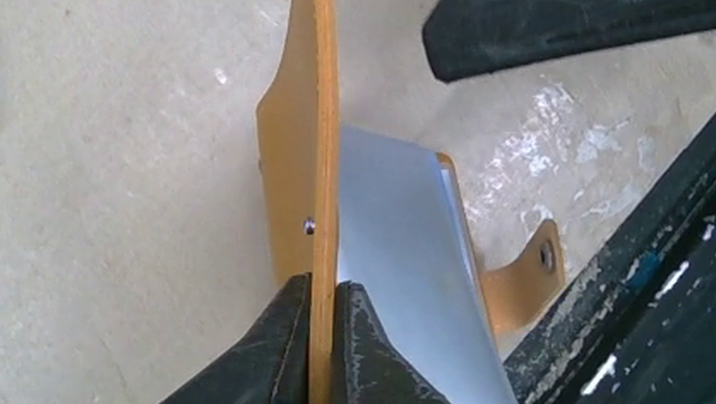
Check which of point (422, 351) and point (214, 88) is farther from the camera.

point (214, 88)

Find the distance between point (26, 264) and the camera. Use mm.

224

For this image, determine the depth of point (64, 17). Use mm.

227

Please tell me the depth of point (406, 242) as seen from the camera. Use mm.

211

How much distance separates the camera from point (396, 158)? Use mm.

243

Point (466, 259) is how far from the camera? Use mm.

227

